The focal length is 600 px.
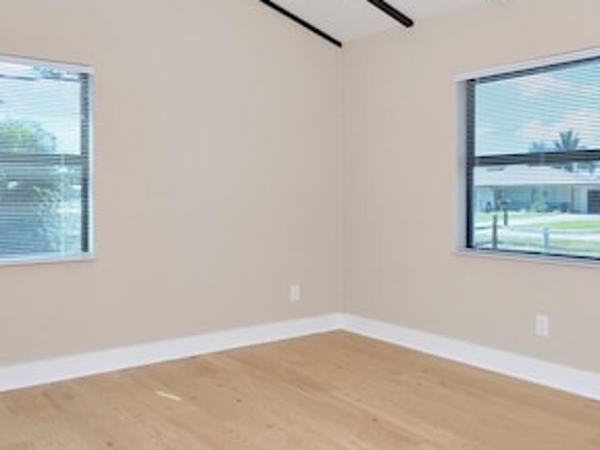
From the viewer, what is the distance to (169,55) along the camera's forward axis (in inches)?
163

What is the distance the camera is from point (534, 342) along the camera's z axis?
144 inches

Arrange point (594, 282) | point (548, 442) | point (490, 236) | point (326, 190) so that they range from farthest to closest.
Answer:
point (326, 190)
point (490, 236)
point (594, 282)
point (548, 442)

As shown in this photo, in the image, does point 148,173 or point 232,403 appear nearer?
point 232,403

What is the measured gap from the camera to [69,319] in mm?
3874

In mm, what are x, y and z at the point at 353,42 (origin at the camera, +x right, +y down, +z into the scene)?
(444, -1499, 4836)

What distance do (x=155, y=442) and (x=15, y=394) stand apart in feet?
3.80

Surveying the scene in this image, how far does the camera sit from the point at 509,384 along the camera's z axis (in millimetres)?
3631

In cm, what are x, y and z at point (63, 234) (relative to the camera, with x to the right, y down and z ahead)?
(-147, 5, 389)

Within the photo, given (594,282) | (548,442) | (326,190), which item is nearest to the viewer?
(548,442)

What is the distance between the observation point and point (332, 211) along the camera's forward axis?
5001 millimetres

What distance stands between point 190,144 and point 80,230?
0.92m

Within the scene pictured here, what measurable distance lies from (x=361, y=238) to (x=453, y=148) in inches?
44.6

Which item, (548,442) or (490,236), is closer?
(548,442)

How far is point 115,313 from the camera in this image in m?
4.04

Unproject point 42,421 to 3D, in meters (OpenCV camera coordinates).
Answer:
(-1.28, 0.98, 3.20)

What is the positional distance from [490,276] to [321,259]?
1.50 meters

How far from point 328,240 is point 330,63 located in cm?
146

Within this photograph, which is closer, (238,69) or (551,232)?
(551,232)

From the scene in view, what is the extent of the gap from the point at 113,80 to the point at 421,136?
214 centimetres

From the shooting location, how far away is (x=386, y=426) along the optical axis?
3.06 meters

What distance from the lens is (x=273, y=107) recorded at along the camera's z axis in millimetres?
4638

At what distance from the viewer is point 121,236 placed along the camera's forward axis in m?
4.03
